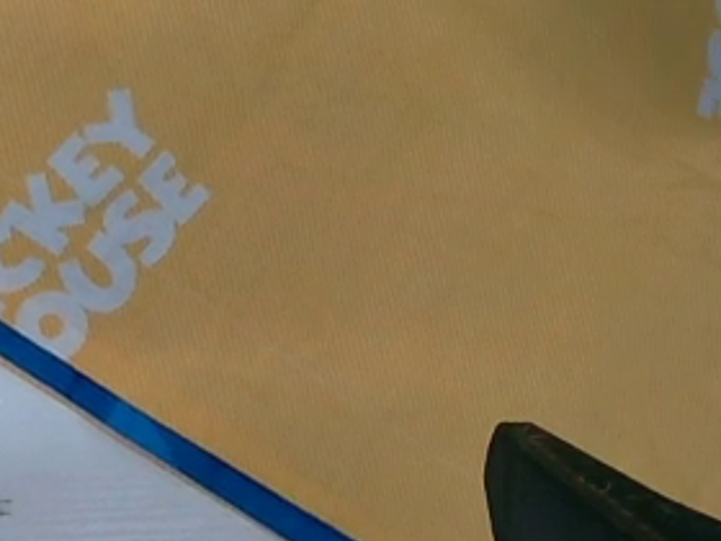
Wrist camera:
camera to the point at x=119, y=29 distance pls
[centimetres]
Measured from the camera, the point at x=119, y=29 is 35.9 cm away.
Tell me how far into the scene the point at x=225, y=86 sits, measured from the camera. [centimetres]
The point at x=225, y=86 is at a depth of 37.0 cm.
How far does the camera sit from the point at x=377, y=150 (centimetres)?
The estimated depth of the point at x=377, y=150 from the camera is 38.7 cm.
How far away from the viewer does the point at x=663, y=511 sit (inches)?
The z-distance from the camera to the point at x=663, y=511 is 4.2 in.
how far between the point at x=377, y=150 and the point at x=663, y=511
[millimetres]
The real-world distance between the point at x=377, y=150 and the point at x=663, y=511 is approximately 291 mm.
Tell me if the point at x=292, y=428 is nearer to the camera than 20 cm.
no
